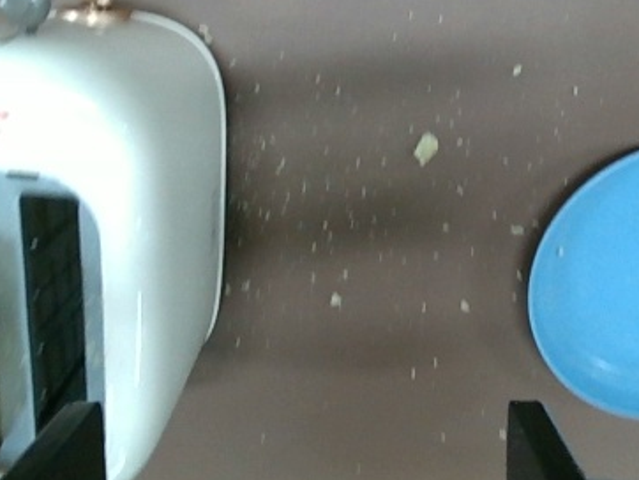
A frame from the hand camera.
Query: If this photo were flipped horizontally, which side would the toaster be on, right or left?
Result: right
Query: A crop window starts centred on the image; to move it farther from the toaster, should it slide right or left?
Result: right
